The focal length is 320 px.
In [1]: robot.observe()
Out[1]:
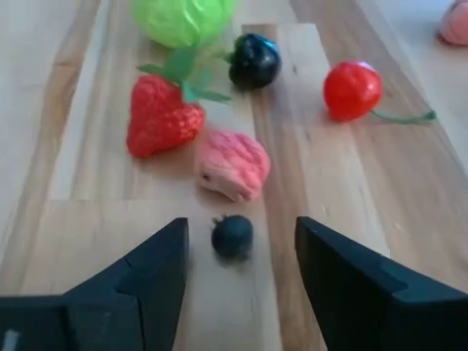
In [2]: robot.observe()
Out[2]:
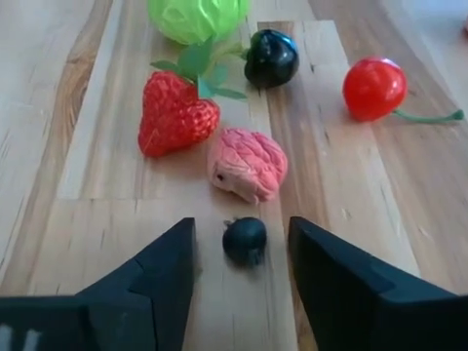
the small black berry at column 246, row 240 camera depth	10.1 cm
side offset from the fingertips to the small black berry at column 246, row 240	Left: 0.1 cm
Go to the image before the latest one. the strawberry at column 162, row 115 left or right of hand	Left
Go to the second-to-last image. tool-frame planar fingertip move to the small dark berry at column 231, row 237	Left: 0.5 cm and down: 0.1 cm
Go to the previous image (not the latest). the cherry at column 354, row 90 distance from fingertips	7.6 cm
